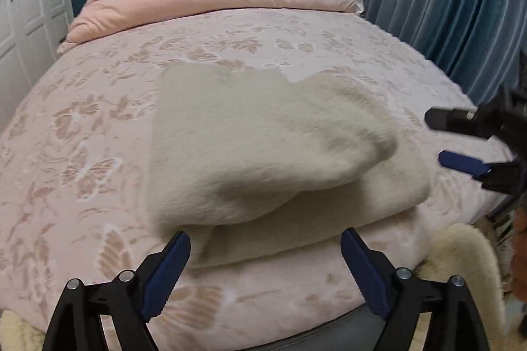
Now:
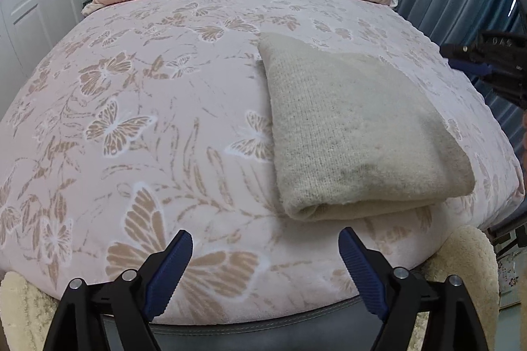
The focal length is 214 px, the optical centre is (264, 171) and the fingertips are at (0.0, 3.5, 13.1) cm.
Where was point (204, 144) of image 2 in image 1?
[165, 184]
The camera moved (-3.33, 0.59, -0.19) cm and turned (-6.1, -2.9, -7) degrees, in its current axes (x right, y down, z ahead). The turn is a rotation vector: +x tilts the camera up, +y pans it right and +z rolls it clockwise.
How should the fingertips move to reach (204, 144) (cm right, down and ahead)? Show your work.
Match in image 1: (165, 184)
Lens distortion: too large to triangulate
Estimated depth ≈ 23.0 cm
Right of the camera ≈ -6.6 cm
Down from the camera ≈ -3.0 cm
Offset = (right, down, depth) - fingertips = (-6.6, -3.0, 23.0) - (0.0, 3.5, 13.1) = (-6.6, -6.5, 9.9) cm
Between the fingers? no
